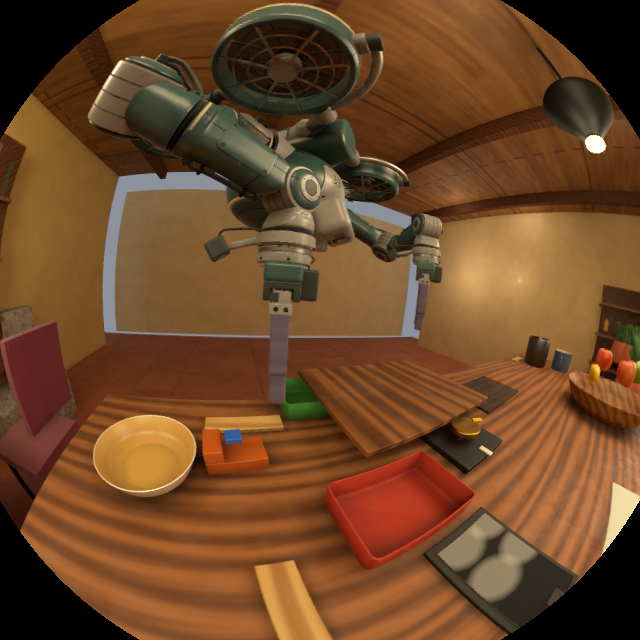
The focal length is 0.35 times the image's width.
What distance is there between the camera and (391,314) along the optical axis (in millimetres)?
5723

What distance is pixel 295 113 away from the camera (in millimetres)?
288

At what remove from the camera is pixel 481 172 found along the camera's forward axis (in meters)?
1.854

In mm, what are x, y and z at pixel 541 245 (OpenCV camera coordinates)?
(3586, -1206, 2142)

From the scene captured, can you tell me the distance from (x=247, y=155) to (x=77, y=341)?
3732mm

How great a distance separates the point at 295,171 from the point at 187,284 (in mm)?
4488

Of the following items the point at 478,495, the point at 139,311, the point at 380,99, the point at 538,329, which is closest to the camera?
the point at 478,495

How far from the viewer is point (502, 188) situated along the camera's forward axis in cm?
197.9

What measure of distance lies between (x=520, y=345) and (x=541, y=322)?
1.808 ft

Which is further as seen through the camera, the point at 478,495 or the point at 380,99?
the point at 380,99

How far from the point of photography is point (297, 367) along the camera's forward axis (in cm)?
307.6

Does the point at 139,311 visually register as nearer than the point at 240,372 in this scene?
No

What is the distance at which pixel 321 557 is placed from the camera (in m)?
0.148

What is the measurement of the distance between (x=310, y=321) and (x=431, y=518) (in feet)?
15.584

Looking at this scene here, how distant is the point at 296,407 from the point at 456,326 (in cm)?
454.6

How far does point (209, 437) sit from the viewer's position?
0.923ft

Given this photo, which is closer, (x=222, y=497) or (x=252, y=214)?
(x=222, y=497)

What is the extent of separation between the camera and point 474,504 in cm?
19.7

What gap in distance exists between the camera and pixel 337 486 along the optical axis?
0.241m

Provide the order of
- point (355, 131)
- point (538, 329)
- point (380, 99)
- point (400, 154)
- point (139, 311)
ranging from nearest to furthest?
point (380, 99), point (355, 131), point (400, 154), point (538, 329), point (139, 311)

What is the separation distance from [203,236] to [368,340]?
4.263 meters

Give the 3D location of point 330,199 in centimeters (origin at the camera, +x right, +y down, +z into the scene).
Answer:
(2.0, -22.8, 37.6)

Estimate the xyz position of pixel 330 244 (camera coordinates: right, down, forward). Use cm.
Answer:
(2.4, -17.0, 47.9)
